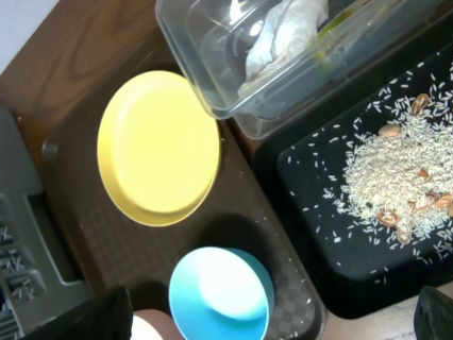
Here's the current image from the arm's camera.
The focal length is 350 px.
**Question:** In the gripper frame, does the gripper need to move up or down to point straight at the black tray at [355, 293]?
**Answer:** Down

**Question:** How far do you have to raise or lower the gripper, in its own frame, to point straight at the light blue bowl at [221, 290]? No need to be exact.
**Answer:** 205 millimetres down

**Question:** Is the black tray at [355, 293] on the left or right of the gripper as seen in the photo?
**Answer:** Right

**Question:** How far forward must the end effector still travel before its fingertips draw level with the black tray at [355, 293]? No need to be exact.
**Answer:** 201 millimetres

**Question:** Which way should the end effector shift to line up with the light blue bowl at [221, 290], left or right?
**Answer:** Left

